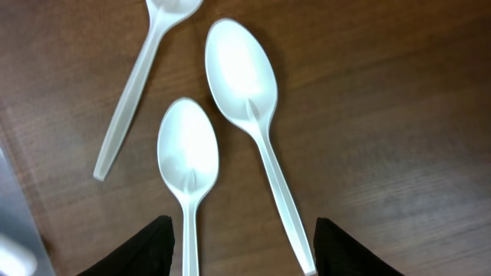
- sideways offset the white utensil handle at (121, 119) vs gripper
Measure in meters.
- Left 0.078 m.
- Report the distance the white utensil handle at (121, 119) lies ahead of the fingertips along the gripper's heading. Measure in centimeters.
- 7.6 cm.
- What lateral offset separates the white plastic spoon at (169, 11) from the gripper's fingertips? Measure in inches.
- Left 1.7 in.
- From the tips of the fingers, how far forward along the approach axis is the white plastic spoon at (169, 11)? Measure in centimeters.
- 9.0 cm.
